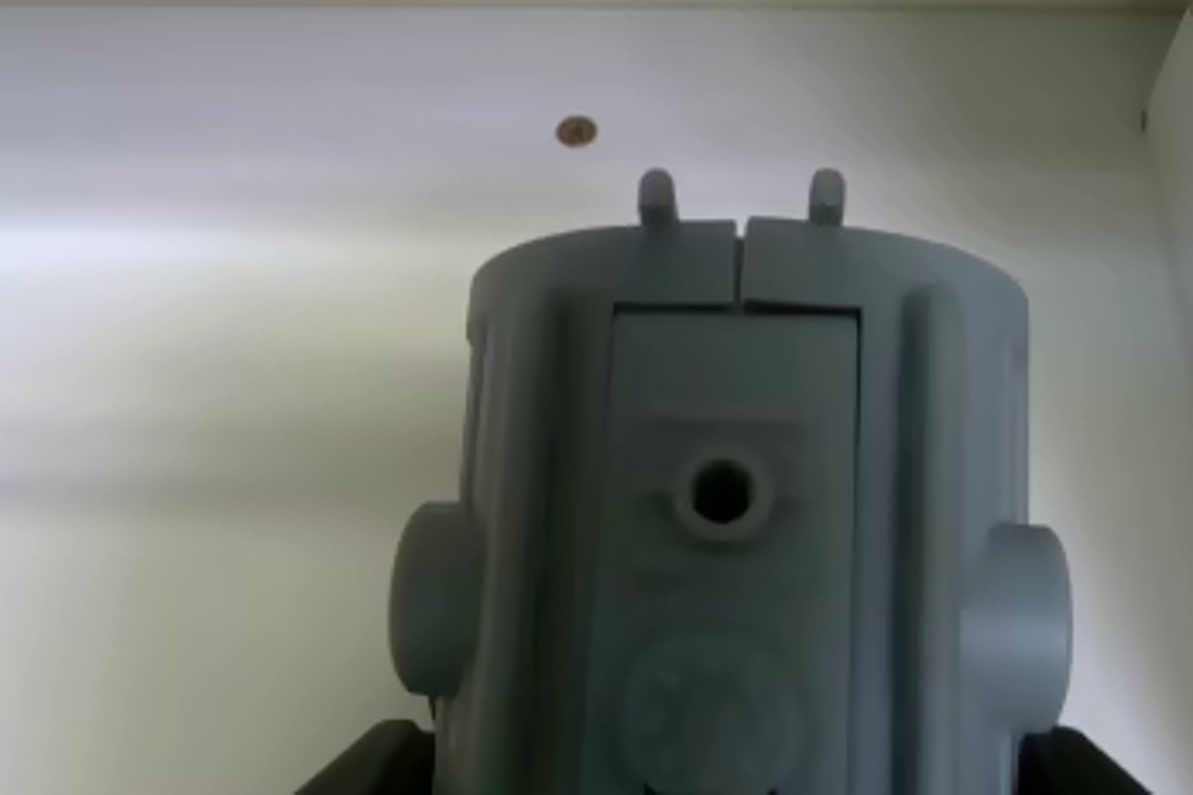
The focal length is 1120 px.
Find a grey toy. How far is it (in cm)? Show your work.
Position in the image: (731, 591)
Edge pixels: (392, 621), (1067, 621)
Apparent size = 1067 − 392 = 675 px
Actual size ≈ 4.8 cm
Depth = focal length × actual size ÷ apparent size = 1120 × 4.8 ÷ 675 = 8.0 cm
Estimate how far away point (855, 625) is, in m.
0.076
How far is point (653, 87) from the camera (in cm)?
22.3
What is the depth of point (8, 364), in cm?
19.7
